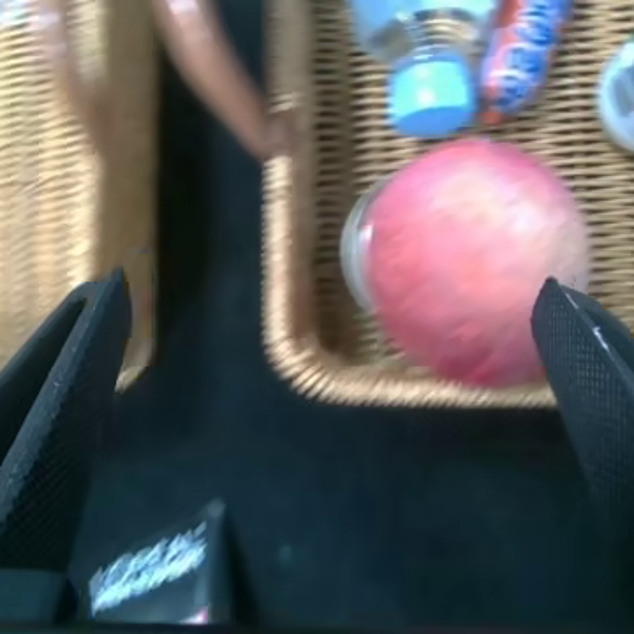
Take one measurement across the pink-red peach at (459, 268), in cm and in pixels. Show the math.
Real size ≈ 6.9 cm
Edges: (415, 364), (516, 149)
Size in the image = √((516 − 415)² + (364 − 149)²) = 238 px
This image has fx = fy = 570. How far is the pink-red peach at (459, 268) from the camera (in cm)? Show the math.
Distance from the camera = focal length × real size / size in the image = 570 × 6.9 / 238 = 16.5 cm
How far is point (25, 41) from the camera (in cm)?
29.1
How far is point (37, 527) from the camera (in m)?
0.08
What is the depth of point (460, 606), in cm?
24.3
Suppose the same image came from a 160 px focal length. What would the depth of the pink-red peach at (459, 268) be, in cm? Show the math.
Distance from the camera = focal length × real size / size in the image = 160 × 6.9 / 238 = 4.6 cm
